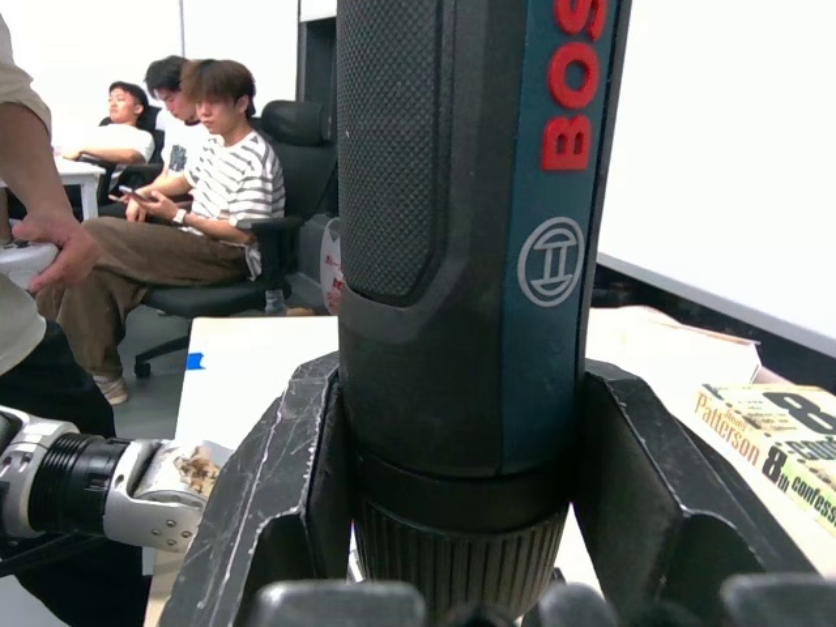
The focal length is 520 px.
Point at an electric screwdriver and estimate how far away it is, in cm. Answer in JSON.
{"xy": [477, 105], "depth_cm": 5.5}
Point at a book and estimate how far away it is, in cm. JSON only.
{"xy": [779, 425], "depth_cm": 51.0}
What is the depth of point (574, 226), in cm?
6.2
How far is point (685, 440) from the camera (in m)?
0.064
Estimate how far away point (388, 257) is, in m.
0.064
